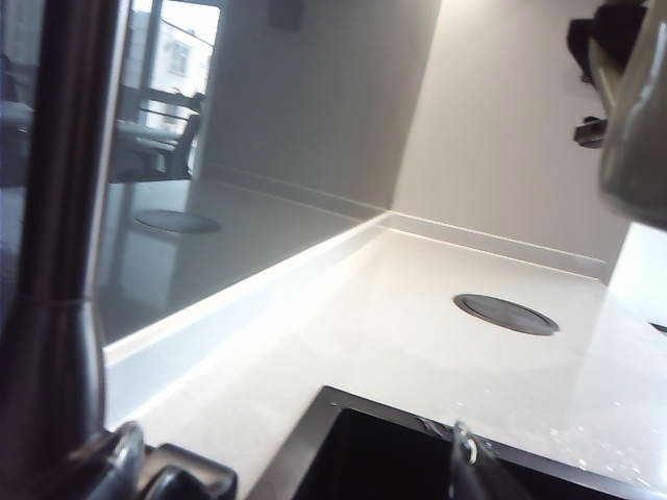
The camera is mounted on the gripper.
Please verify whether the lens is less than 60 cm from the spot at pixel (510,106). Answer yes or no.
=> no
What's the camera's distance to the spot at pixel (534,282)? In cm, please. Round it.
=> The spot at pixel (534,282) sits about 106 cm away.
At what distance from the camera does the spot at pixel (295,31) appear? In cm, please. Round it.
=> The spot at pixel (295,31) sits about 49 cm away.
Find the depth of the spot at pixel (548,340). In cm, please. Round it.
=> Depth: 68 cm.
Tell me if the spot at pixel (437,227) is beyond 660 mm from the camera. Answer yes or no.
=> yes
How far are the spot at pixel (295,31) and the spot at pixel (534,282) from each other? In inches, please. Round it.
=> That's roughly 32 in.
